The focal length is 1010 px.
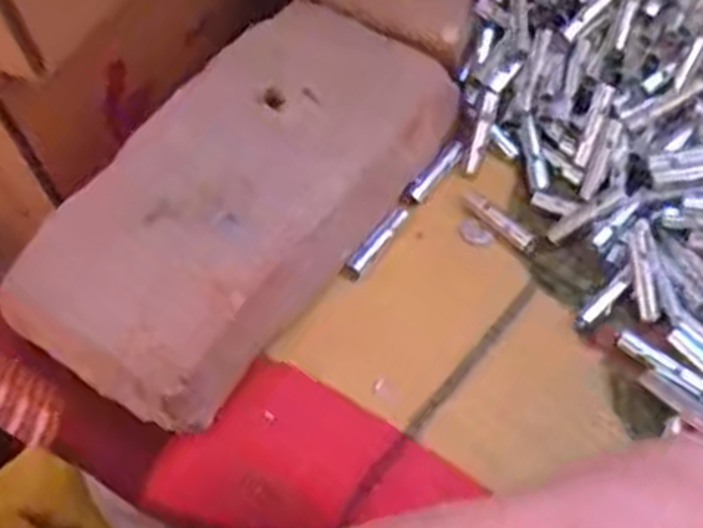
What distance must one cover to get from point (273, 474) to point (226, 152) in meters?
0.15

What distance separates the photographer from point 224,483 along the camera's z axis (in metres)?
0.46

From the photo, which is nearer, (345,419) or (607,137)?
(345,419)

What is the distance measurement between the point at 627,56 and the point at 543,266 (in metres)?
0.12

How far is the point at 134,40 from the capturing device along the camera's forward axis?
561mm

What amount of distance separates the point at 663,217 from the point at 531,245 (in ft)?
0.22

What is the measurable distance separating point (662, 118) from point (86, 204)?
296 millimetres

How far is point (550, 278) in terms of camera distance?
1.642ft

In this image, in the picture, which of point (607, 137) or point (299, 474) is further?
point (607, 137)

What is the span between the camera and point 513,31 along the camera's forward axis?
1.772 ft

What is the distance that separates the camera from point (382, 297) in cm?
51.5

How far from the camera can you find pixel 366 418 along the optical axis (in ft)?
1.48

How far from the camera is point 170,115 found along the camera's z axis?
0.51 metres

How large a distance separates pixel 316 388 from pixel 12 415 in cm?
16.2

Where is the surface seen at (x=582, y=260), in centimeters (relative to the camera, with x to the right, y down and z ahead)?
(11.8, -0.2, 50.8)

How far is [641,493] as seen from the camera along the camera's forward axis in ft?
1.07

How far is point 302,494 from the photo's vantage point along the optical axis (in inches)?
17.78

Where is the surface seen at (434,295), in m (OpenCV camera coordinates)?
(0.043, 0.016, 0.524)

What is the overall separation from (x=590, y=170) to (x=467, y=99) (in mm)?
75

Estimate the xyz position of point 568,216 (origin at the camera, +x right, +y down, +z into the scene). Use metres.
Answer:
(0.112, -0.025, 0.516)
